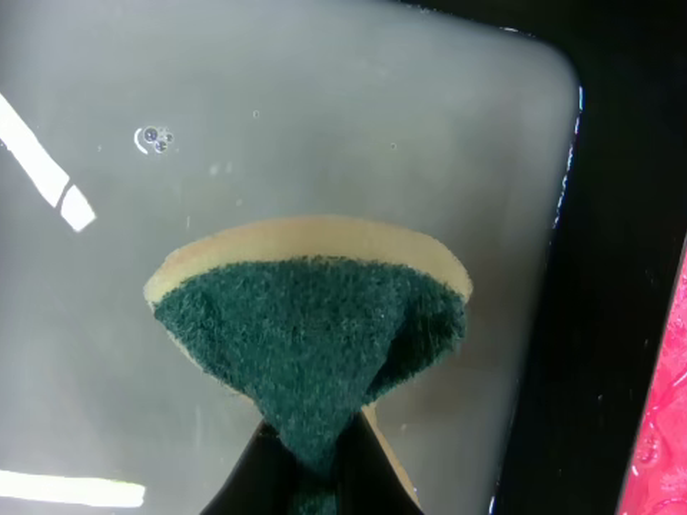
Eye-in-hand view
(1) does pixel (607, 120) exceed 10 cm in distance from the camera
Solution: yes
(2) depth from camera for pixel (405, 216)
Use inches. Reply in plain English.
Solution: Along the camera's viewing axis, pixel (405, 216) is 5.4 in out.
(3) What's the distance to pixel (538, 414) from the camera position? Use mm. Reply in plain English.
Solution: Pixel (538, 414) sits 144 mm from the camera.
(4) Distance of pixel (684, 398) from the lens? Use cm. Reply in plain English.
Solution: The estimated depth of pixel (684, 398) from the camera is 16.9 cm.
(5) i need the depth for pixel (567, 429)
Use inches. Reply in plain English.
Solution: The distance between the lens and pixel (567, 429) is 5.3 in.
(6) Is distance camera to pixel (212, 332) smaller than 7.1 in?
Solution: yes
